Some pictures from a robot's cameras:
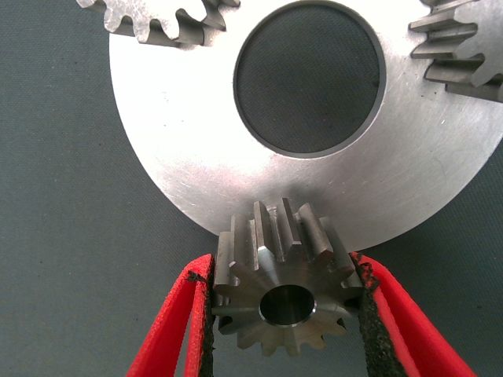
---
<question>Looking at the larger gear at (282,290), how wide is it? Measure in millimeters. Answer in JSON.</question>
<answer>{"answer_mm": 39}</answer>
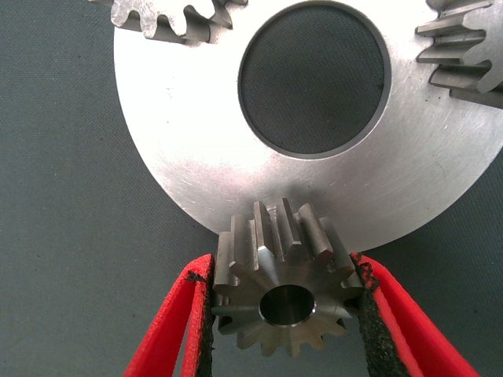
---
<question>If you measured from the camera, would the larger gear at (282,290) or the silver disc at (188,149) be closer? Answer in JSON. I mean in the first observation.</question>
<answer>{"answer": "larger gear"}</answer>
